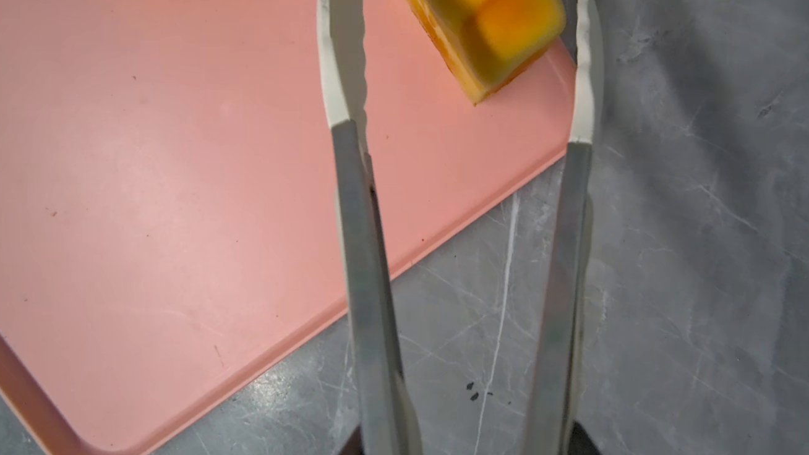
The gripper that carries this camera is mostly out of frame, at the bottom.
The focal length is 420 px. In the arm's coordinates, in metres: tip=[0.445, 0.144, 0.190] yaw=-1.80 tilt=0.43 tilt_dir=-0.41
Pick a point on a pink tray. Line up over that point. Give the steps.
Pink tray: pixel (88, 162)
Going straight down, the gripper lands at: (437, 277)
Error right in the picture: about -0.206 m
Error up in the picture: about 0.068 m
Picture right, in the arm's axes = (cos(yaw), sin(yaw)) = (cos(-1.80), sin(-1.80)) = (-0.227, -0.974)
Picture up, in the arm's axes = (-sin(yaw), cos(yaw)) = (0.974, -0.227)
Move = error right * picture right + error up * picture up = -0.206 * (-0.227, -0.974) + 0.068 * (0.974, -0.227) = (0.113, 0.185) m
Target = tip + move = (0.445, 0.144) + (0.113, 0.185) = (0.558, 0.329) m
Length of the move = sqrt(0.113^2 + 0.185^2) = 0.217 m
Lined up before moving (within 0.02 m)? 0.217 >= 0.02, so no
